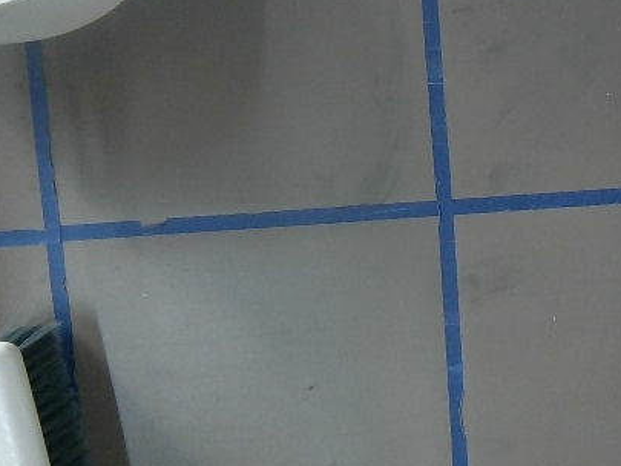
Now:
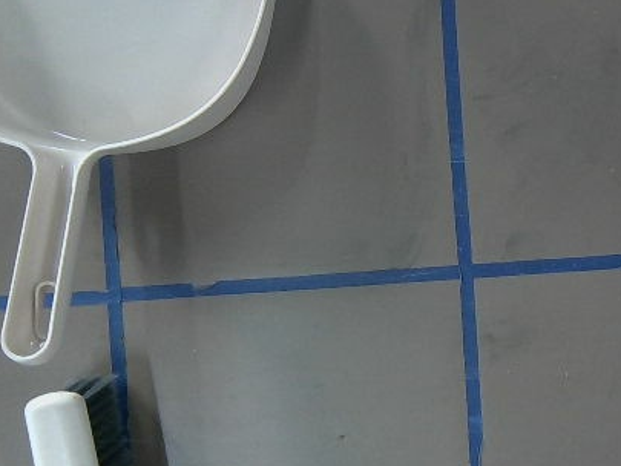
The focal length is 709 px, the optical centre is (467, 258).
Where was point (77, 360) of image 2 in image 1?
[15, 306]
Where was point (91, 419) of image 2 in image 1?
[29, 371]
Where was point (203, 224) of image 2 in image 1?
[149, 154]
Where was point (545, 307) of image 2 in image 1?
[532, 246]
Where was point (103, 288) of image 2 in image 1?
[40, 226]
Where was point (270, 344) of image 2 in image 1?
[229, 287]
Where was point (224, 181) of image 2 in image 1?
[172, 106]
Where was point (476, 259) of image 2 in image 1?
[456, 194]
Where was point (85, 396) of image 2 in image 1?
[21, 346]
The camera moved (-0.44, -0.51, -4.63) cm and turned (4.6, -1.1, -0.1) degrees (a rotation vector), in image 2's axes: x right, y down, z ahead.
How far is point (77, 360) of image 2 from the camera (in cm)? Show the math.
Match in image 1: (15, 306)
Lens distortion: small
Without the rotation = (15, 306) rotated by (-4.6, 1.1, 0.1) degrees = (30, 362)
Parallax in x = 30 - 77 = -47 px
Pixels from centre = 30 - 467 = -437 px
Depth = (focal length * move right - pixels from centre * move ahead) / parallax = (709 * (-0.44) - (-437) * (-4.63)) / (-47) = (-311.96 - 2023.31) / (-47) = -2335.27 / (-47) = 49.7 cm
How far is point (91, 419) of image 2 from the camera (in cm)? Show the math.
Match in image 1: (29, 371)
Lens distortion: small
Without the rotation = (29, 371) rotated by (-4.6, 1.1, 0.1) degrees = (41, 428)
Parallax in x = 41 - 91 = -50 px
Pixels from centre = 41 - 467 = -426 px
Depth = (focal length * move right - pixels from centre * move ahead) / parallax = (709 * (-0.44) - (-426) * (-4.63)) / (-50) = (-311.96 - 1972.38) / (-50) = -2284.34 / (-50) = 45.7 cm
